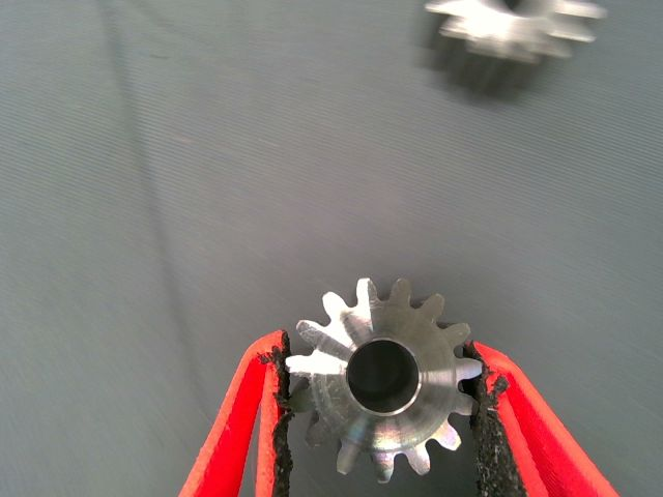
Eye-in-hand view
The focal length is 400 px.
For the small steel planetary gear at <382, 388> versus pixel <228, 66>, the deeper object is pixel <228, 66>.
Pixel <104, 54> lies at roughly 13.6 cm from the camera.
The depth of pixel <623, 283> is 12.0 cm.
The depth at pixel <75, 310> is 12.1 cm.
From the viewpoint of this photo, pixel <78, 348> is 12.0 cm away.
From the look of it, pixel <541, 299> is 12.1 cm from the camera.
From the viewpoint of this photo, pixel <253, 48> is 13.6 cm away.
